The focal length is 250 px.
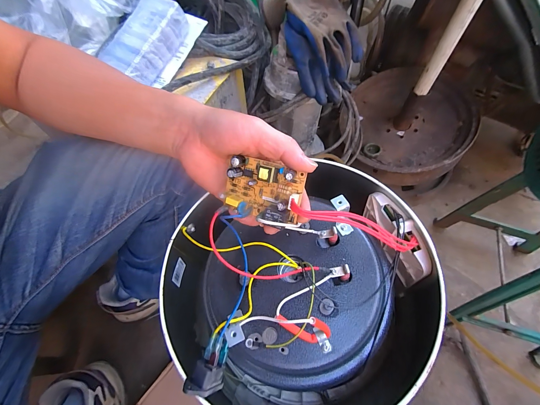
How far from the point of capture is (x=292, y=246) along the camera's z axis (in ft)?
0.947

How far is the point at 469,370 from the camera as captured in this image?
536mm

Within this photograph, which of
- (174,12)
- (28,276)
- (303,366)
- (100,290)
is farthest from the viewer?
(100,290)

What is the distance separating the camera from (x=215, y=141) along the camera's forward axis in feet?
0.716

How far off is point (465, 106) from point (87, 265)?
2.837 ft

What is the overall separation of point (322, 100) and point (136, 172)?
34.1 centimetres

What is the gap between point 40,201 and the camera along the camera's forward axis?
31.5cm

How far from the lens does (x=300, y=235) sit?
293 millimetres

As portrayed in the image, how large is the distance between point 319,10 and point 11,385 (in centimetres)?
69.1

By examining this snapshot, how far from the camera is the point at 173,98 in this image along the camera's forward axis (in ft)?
0.771

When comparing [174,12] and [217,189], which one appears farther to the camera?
[174,12]

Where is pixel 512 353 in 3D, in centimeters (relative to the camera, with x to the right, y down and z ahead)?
(53.3, 33.2, 54.7)

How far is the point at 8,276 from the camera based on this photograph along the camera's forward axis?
12.27 inches

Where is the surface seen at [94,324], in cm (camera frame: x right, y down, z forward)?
(-41.3, 28.8, 58.5)

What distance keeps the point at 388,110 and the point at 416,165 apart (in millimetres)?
186

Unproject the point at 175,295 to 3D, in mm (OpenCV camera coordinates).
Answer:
(-110, 108, 291)

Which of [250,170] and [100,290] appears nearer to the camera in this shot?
[250,170]

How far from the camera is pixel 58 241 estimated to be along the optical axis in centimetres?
31.2

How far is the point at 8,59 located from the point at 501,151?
1.160 m

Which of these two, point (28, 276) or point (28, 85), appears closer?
point (28, 85)

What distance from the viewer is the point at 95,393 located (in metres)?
0.419

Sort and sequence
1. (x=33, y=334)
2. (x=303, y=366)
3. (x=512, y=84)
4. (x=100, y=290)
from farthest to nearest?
(x=512, y=84) → (x=100, y=290) → (x=33, y=334) → (x=303, y=366)

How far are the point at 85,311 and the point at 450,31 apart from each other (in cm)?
97.3
